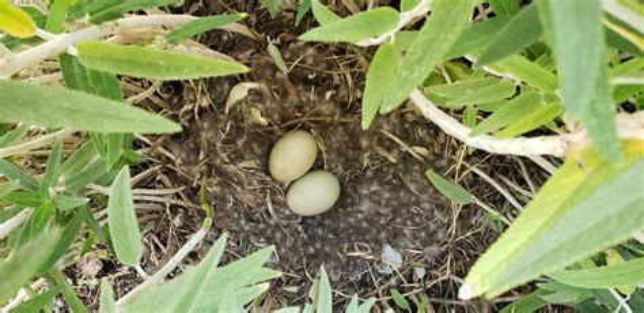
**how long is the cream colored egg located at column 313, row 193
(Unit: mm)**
roughly 61 mm

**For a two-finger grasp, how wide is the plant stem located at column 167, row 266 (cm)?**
roughly 0.8 cm

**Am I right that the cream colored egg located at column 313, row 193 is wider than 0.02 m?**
yes

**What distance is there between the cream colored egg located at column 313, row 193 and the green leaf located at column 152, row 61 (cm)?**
roughly 49.9 cm

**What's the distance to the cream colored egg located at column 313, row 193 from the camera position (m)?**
roughly 1.396 m

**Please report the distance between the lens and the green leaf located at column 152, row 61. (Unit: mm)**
roughly 921 mm

